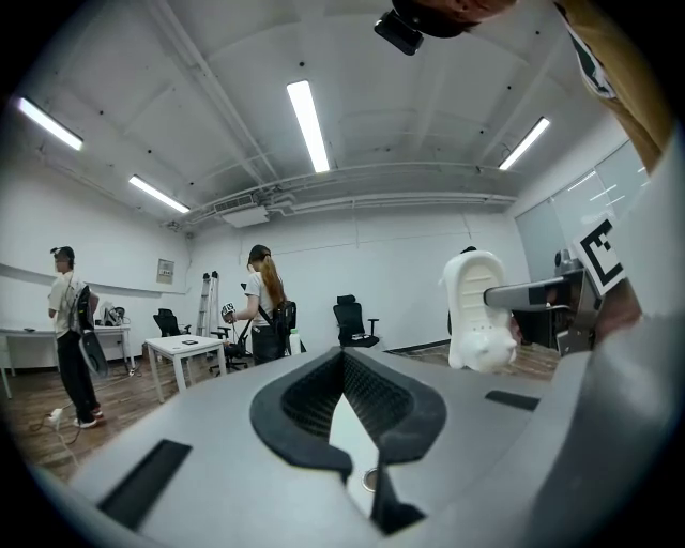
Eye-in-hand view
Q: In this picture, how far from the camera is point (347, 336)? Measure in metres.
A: 2.582m.
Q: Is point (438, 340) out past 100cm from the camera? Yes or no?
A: Yes.
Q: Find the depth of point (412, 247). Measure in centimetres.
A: 303.1cm.
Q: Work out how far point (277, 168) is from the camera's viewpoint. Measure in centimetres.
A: 265.5cm.
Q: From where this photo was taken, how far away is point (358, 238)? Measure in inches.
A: 124.8in.
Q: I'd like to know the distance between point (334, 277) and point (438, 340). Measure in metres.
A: 2.352m.
